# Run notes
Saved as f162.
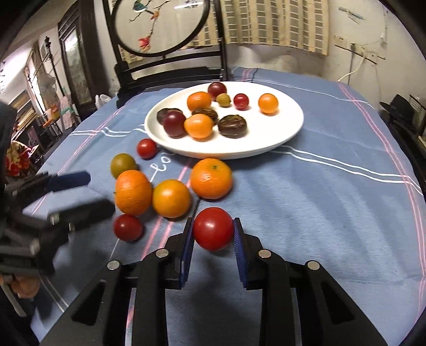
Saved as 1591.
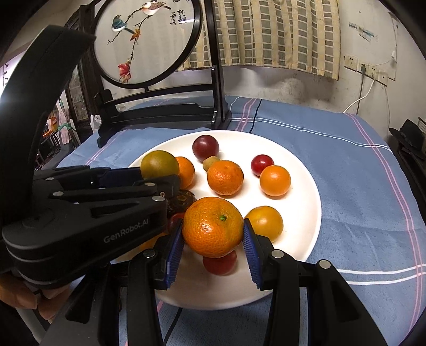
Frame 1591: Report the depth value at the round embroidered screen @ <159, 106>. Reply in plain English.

The round embroidered screen @ <159, 106> sits about 13.4 inches away.

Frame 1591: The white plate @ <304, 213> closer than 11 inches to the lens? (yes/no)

yes

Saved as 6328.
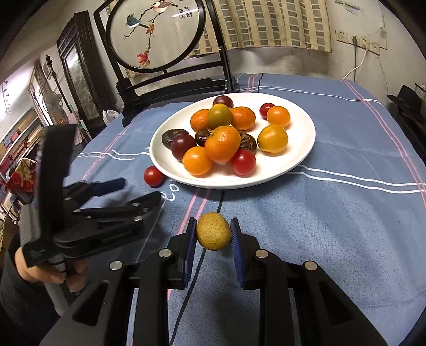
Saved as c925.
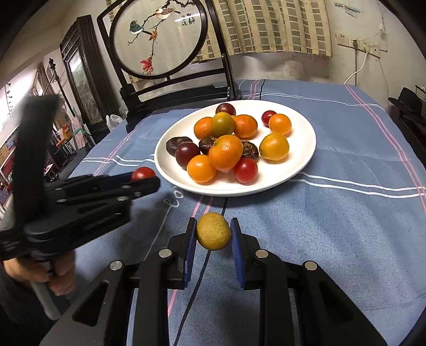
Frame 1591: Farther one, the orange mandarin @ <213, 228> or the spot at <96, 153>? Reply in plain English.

The farther one is the spot at <96, 153>.

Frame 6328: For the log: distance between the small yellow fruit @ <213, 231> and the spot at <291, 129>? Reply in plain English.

It comes to 8.5 inches.

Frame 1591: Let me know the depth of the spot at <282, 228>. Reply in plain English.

The spot at <282, 228> sits about 5.5 inches away.

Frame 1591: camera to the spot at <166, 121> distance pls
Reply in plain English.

Looks like 14.1 inches.

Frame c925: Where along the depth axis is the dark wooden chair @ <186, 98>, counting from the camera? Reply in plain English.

The camera is 16.5 inches from the dark wooden chair @ <186, 98>.

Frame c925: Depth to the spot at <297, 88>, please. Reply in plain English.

Estimated at 16.0 inches.

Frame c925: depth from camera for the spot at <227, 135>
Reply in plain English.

The camera is 7.2 inches from the spot at <227, 135>.

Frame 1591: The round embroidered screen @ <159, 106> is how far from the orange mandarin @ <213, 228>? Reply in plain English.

Roughly 13.4 inches.

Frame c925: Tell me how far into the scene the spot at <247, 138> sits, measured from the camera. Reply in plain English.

I'd estimate 10.5 inches.

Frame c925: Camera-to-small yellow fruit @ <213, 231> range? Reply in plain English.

4.1 inches from the camera.

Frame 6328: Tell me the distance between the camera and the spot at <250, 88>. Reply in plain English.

It's roughly 16.1 inches from the lens.

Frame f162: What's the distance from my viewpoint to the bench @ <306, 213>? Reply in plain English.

The depth is 5.7 inches.

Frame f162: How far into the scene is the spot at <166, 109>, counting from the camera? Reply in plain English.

Depth: 10.2 inches.

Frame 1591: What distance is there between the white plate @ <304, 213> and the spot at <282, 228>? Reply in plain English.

Close to 1.6 inches.

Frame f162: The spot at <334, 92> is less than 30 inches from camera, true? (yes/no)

yes

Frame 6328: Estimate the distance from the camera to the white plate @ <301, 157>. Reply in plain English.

6.2 inches from the camera.

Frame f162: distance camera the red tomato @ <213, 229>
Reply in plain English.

Looks like 4.0 inches.

